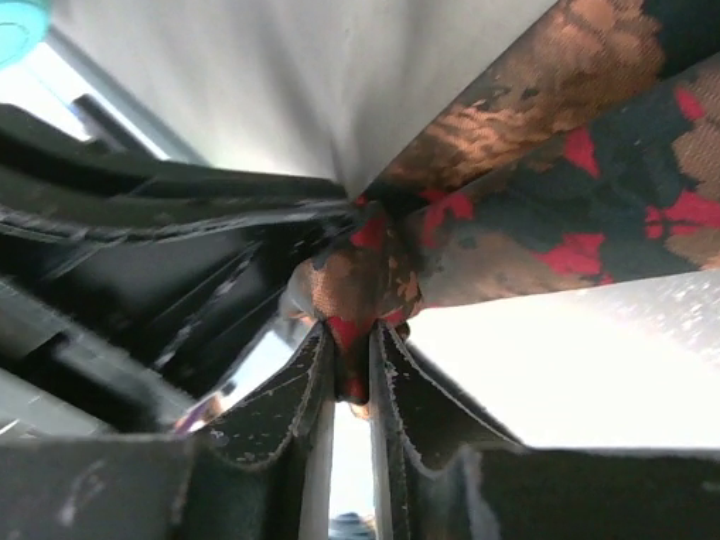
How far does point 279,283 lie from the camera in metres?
0.180

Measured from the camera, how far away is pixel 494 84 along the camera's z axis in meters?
0.108

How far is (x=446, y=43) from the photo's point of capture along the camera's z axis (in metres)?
0.115

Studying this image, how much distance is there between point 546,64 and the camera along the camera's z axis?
95mm

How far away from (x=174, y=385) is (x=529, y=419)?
0.428ft

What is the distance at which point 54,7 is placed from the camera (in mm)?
284

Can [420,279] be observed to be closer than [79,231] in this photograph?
No

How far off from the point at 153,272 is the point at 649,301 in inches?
4.99

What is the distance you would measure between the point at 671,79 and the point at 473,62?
0.149 ft

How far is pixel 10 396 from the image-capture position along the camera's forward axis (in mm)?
134

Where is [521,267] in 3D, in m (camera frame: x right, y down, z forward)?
(0.035, -0.001, 0.121)

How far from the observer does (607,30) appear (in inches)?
3.29

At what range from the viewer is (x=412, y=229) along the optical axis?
0.154 meters

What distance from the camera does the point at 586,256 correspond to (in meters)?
0.102

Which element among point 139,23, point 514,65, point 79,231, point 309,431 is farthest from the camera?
point 139,23

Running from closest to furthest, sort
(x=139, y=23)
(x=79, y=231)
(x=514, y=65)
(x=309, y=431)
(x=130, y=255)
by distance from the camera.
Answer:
(x=309, y=431) < (x=514, y=65) < (x=79, y=231) < (x=130, y=255) < (x=139, y=23)

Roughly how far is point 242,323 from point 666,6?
143mm

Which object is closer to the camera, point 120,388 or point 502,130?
point 502,130

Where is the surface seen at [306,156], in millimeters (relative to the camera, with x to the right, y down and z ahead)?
(-19, -40, 196)

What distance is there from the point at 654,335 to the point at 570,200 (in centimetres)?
5.4

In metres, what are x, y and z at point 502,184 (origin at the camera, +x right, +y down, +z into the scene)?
(0.030, -0.018, 0.114)

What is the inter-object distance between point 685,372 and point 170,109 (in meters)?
0.238

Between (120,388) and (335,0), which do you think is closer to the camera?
(335,0)
